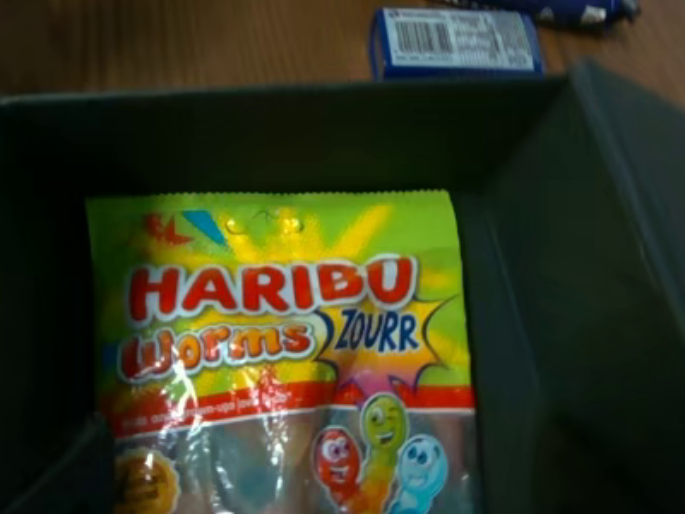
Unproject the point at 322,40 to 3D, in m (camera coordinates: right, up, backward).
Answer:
(-0.010, 0.109, -0.278)

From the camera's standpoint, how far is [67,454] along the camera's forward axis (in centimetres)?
7.7

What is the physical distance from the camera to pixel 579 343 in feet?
0.616

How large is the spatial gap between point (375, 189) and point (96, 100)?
0.110 m

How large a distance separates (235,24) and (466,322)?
0.183 m

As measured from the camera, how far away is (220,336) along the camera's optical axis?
0.192 meters

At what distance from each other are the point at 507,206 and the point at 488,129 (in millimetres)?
36

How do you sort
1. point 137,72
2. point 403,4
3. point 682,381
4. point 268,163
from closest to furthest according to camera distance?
point 682,381
point 268,163
point 137,72
point 403,4

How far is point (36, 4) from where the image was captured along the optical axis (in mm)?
261

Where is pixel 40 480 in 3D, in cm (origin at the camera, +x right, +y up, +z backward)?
(-3.9, -2.9, -7.0)

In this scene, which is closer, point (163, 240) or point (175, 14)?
point (163, 240)

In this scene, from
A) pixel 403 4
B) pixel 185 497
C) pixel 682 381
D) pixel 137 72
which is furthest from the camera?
pixel 403 4

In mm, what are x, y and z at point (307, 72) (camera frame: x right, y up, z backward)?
(-17, 90, -268)

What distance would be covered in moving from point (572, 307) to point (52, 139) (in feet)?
0.582

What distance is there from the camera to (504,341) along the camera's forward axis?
0.710ft

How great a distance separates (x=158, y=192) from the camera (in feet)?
0.678

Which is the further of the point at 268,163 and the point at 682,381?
the point at 268,163

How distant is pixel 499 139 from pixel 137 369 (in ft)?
0.495

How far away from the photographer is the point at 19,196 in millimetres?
157

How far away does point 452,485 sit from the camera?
0.189m

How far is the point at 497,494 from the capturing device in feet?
0.640

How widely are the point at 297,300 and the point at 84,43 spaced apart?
16.8cm

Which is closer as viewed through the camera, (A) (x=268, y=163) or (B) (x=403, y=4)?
(A) (x=268, y=163)
